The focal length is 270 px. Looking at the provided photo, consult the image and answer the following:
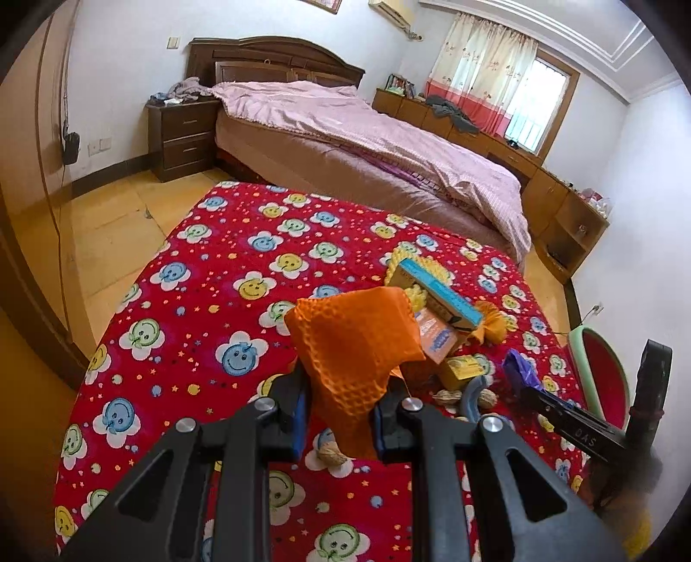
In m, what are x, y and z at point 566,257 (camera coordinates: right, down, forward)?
(2.317, -0.294, 2.010)

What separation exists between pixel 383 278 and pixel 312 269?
81 mm

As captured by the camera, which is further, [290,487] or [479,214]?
[479,214]

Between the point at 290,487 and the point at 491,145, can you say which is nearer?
the point at 290,487

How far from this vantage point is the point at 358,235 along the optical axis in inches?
13.98

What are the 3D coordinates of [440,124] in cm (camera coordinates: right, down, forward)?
(120.3, -198.0, 267.1)

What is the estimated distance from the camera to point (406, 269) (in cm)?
22.5

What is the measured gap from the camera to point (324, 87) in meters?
1.960

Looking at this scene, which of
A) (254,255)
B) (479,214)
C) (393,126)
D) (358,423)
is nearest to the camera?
(358,423)

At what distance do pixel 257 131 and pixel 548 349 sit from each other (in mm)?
1501

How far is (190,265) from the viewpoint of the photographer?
0.237 meters

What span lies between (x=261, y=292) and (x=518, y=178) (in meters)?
3.296

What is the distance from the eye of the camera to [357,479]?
5.66 inches

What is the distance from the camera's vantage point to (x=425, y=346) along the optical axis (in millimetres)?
186

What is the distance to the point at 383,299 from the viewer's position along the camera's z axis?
98 mm

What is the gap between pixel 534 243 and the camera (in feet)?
7.716

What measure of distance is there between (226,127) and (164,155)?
42.5 cm
